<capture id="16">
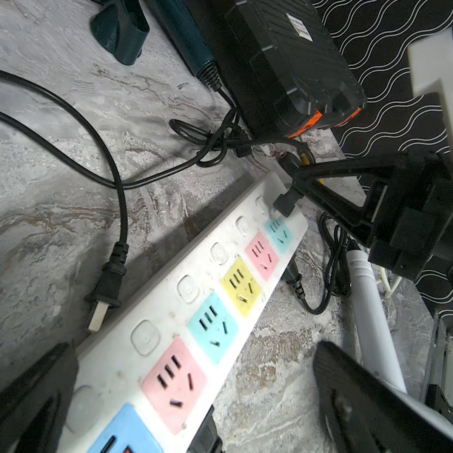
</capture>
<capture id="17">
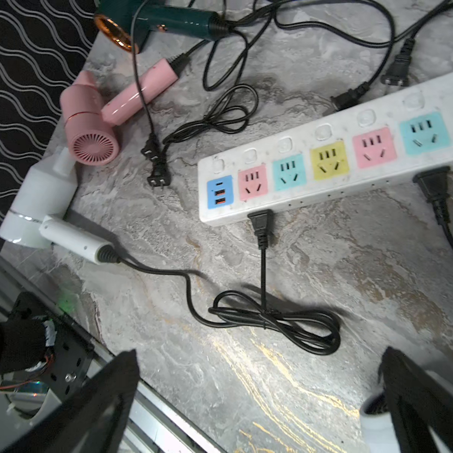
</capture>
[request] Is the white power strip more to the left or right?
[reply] right
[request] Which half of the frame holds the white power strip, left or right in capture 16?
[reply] left
